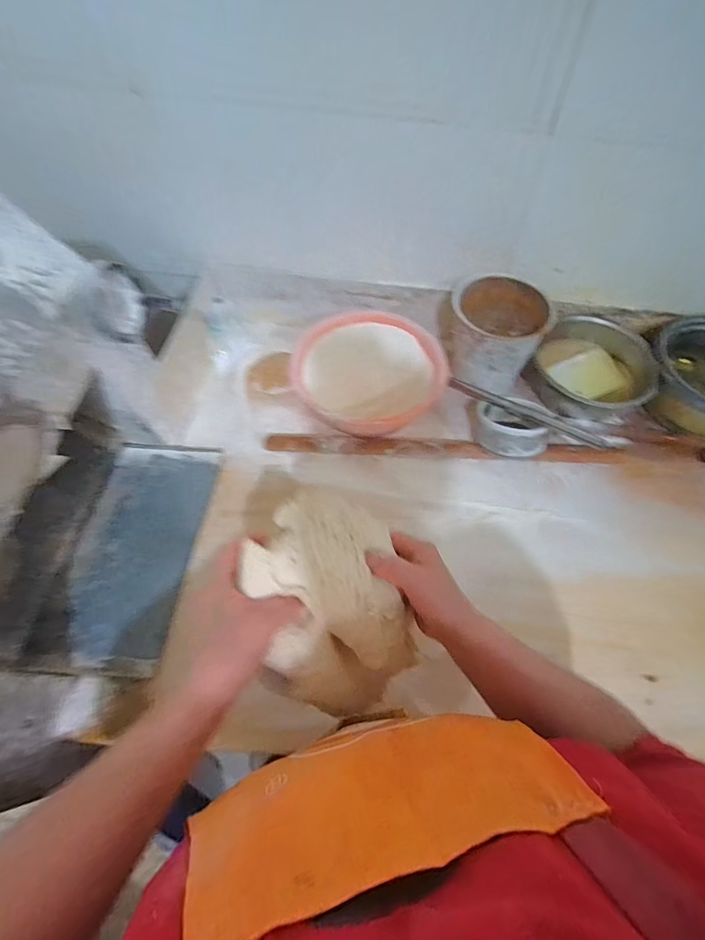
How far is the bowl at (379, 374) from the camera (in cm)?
72.4
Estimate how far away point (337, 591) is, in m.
0.336
